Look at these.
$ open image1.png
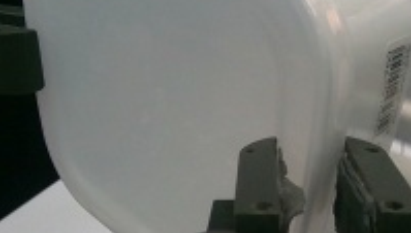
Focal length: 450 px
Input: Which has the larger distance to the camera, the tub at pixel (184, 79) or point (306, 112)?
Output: tub at pixel (184, 79)
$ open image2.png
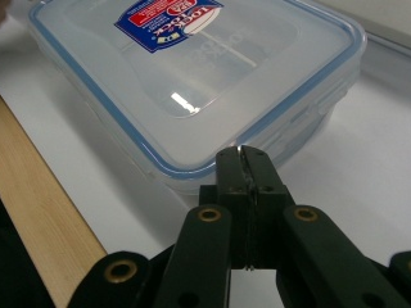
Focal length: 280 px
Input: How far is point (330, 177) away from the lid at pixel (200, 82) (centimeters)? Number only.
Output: 9.8
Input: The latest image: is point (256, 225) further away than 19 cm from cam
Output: no
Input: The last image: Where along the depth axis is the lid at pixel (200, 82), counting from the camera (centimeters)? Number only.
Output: 14.0
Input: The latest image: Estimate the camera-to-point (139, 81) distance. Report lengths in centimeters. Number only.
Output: 14.7
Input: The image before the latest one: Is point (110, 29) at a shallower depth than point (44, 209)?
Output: yes
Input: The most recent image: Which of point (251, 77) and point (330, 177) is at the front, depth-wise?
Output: point (251, 77)
